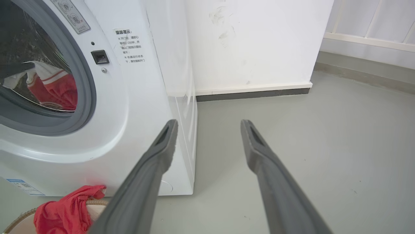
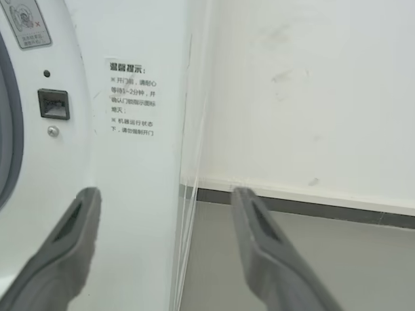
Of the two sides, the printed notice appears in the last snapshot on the left.
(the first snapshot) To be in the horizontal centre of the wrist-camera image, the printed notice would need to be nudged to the right.
